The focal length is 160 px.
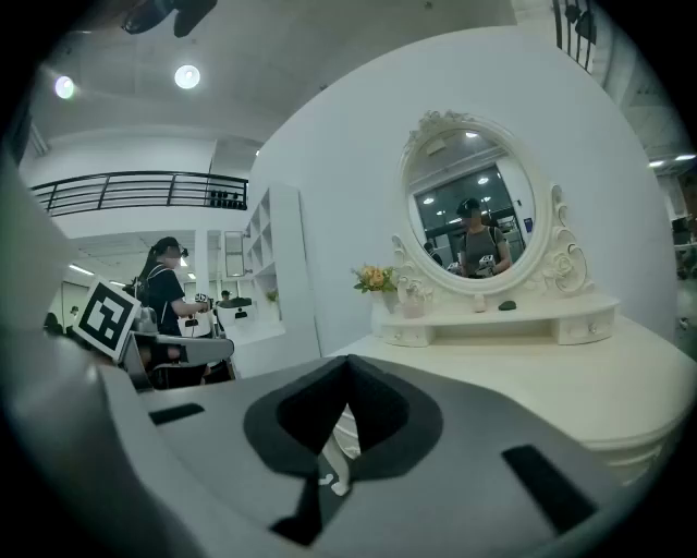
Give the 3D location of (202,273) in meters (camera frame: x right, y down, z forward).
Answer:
(-2.552, -0.079, 2.314)

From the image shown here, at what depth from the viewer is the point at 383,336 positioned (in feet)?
1.947

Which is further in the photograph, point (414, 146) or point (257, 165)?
point (257, 165)

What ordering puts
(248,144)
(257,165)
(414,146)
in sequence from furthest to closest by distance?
(248,144) > (257,165) > (414,146)

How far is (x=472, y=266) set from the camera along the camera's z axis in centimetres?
48.2

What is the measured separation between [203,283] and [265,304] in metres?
1.838

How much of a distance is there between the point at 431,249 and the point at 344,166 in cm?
72.7

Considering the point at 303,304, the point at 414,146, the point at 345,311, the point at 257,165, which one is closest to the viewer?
the point at 414,146

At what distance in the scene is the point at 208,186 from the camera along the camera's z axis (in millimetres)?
2596

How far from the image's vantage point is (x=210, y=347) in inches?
7.14

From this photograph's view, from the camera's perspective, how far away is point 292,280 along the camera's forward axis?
1.138m

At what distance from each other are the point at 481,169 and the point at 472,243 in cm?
27.9

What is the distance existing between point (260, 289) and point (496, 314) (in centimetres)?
177.3

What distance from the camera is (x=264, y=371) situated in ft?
2.980

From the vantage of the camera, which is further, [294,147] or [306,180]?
[294,147]

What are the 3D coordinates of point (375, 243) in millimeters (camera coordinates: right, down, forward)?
(128, -163, 774)

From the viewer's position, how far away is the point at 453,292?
0.502 metres

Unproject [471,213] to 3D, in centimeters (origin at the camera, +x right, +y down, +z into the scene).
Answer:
(43.5, -22.9, 48.5)

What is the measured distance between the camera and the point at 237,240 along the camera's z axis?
1743 millimetres

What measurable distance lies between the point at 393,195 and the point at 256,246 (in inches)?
56.12

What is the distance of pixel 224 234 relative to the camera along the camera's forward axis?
1.650m

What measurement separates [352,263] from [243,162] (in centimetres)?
412.1

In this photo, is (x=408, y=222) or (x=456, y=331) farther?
(x=408, y=222)
